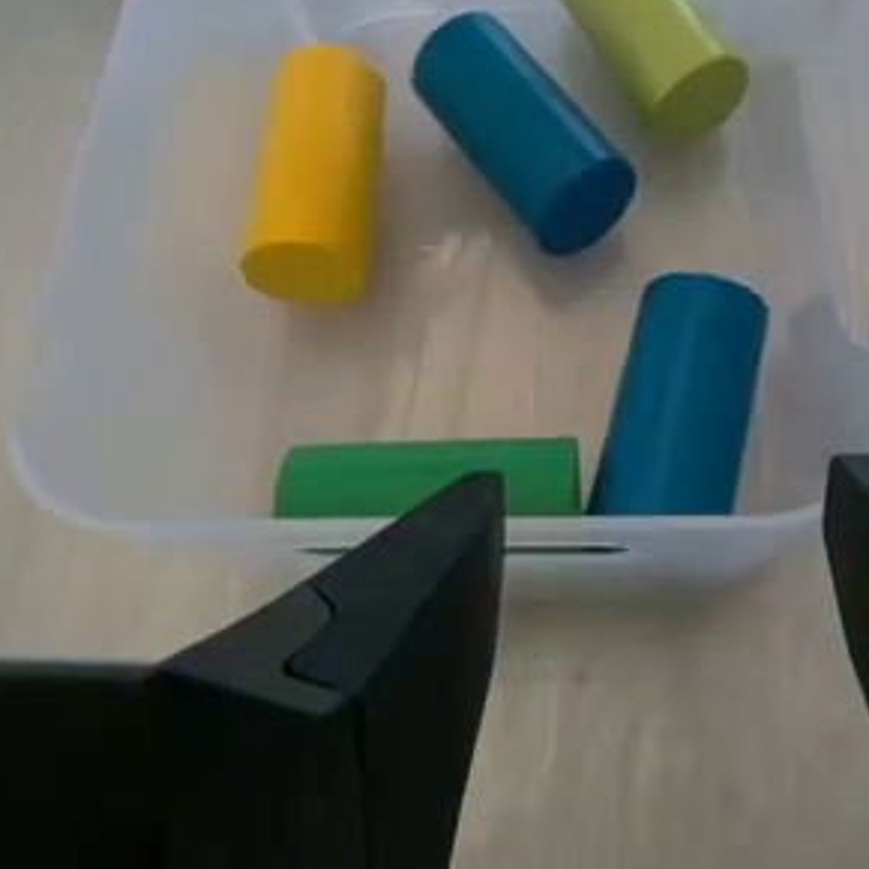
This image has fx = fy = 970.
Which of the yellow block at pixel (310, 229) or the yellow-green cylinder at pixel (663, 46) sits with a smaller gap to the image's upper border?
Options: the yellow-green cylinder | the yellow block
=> the yellow-green cylinder
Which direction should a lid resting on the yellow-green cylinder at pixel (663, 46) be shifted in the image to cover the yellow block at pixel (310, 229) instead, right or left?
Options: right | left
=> left
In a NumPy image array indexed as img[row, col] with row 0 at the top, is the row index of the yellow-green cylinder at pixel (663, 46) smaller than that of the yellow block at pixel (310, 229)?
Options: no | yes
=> yes
